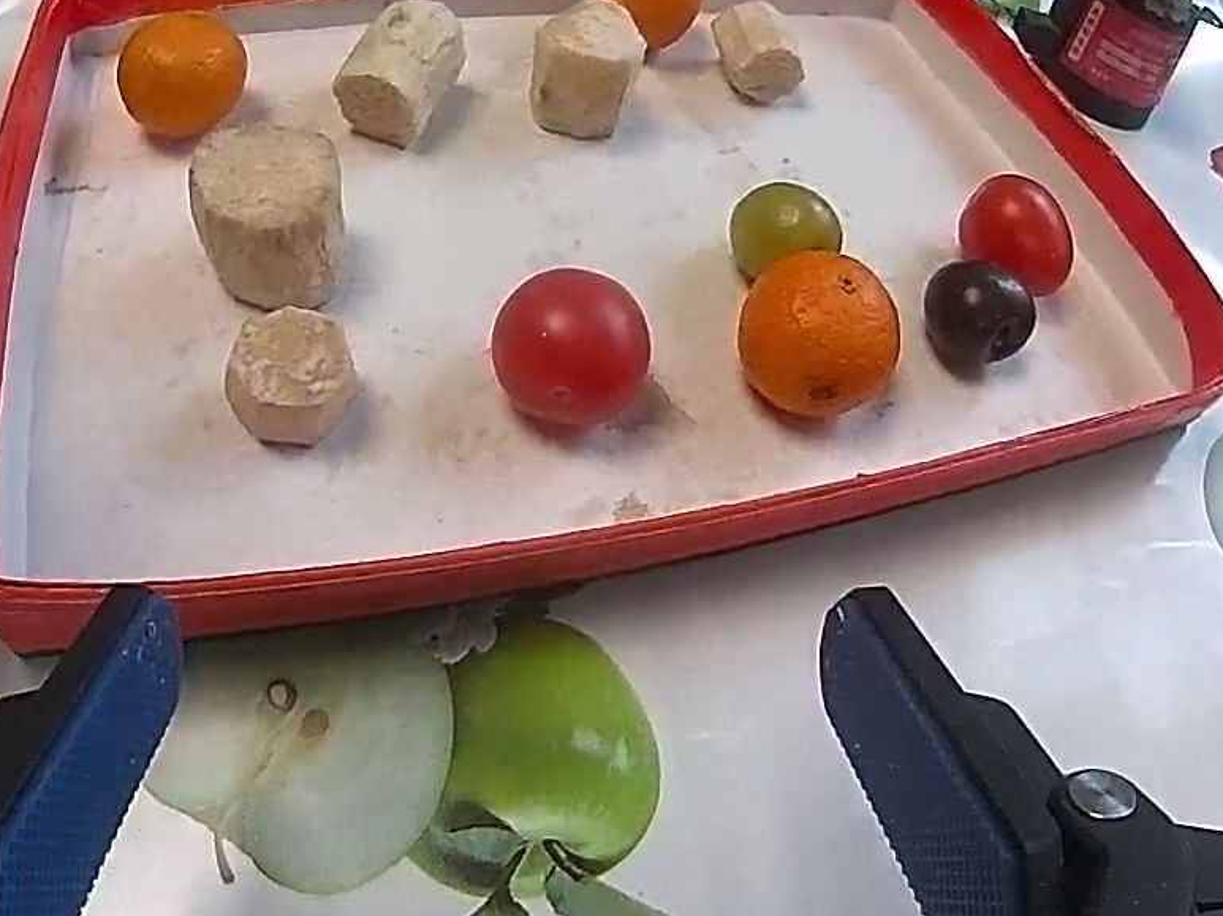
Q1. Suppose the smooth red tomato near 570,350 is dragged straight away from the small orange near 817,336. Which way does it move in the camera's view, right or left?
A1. left

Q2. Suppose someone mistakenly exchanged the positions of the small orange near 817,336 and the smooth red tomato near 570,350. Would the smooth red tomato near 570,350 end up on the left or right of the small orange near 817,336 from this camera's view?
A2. right

